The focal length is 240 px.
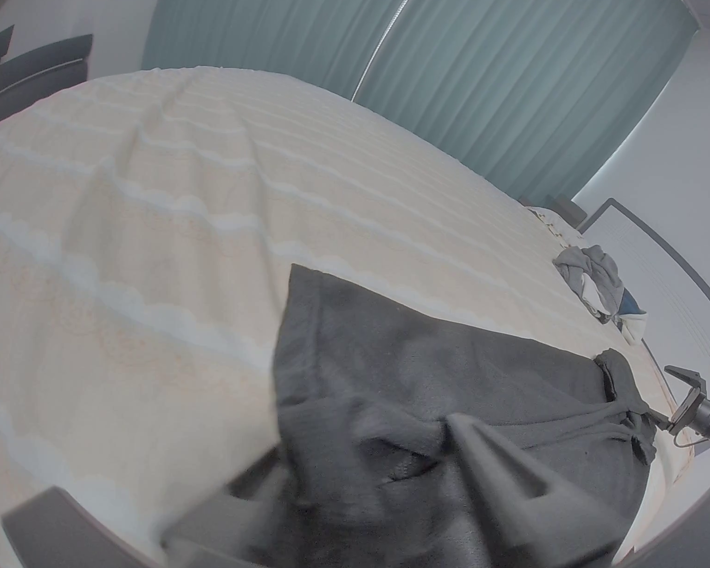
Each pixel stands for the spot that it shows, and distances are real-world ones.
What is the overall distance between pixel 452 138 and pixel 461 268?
1466 mm

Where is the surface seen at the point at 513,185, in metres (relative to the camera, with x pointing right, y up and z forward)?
(1.092, 0.717, 1.418)

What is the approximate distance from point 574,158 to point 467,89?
0.909 m

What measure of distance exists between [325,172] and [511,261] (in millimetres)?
309

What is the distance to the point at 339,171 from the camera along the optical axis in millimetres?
271

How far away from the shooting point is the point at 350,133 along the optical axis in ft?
1.441

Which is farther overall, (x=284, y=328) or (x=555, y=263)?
(x=555, y=263)

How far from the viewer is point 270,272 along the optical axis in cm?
13.2

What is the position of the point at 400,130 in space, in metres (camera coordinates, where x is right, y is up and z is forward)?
(0.172, 0.646, 0.901)

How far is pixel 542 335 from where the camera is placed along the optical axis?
22.1cm

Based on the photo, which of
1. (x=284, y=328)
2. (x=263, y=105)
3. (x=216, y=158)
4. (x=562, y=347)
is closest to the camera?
(x=284, y=328)

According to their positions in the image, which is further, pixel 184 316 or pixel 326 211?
pixel 326 211

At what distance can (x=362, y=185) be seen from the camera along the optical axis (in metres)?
0.271

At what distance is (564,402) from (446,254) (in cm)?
18.5

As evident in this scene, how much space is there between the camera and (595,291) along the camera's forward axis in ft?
1.371

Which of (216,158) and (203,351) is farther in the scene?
(216,158)

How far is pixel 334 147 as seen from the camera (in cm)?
33.0

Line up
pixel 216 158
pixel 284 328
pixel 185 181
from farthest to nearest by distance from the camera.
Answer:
pixel 216 158 > pixel 185 181 > pixel 284 328

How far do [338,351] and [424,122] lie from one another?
1.582 meters

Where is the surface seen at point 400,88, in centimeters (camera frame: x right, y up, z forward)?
(22.3, 112.7, 115.3)

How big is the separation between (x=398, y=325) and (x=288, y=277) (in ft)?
0.228

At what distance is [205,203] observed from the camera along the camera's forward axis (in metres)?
0.144

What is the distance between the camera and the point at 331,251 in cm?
16.8
